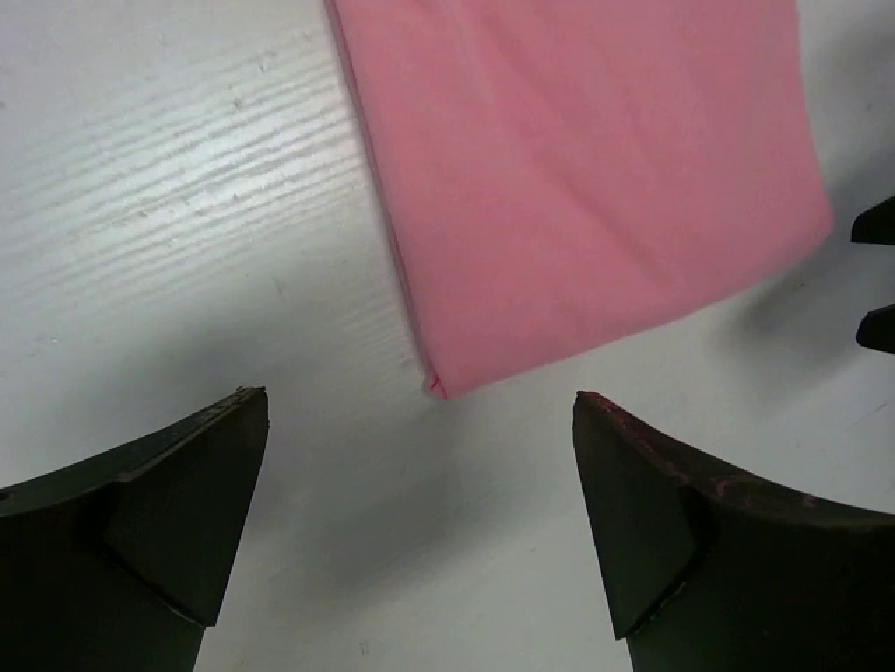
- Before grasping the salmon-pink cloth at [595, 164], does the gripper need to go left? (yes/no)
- No.
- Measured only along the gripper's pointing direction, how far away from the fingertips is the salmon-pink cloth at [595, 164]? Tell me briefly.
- About 11.6 centimeters along the axis.
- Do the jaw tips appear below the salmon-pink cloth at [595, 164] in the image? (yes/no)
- Yes.
